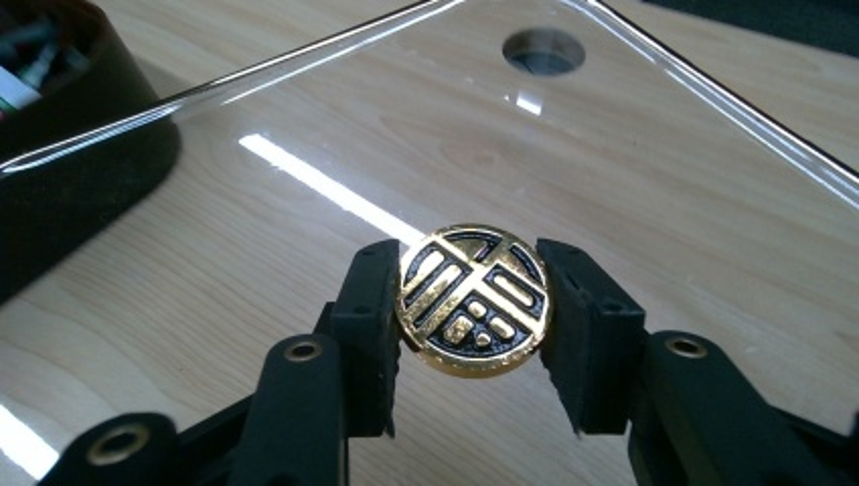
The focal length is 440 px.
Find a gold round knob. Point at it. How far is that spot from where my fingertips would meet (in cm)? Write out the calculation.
Where the fingertips would meet: at (463, 268), depth: about 11.2 cm
Gold round knob: at (473, 286), depth: about 9.0 cm
Forward = object depth - fingertip depth = 9.0 - 11.2 = -2.2 cm
Right of the fingertips: about 0.0 cm
Down from the fingertips: about 0.2 cm
Distance = sqrt(forward^2 + right^2 + down^2) = sqrt((-2.2)^2 + 0.0^2 + 0.2^2) = 2.2 cm
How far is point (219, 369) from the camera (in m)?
0.166
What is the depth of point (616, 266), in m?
0.185
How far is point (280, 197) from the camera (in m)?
0.211
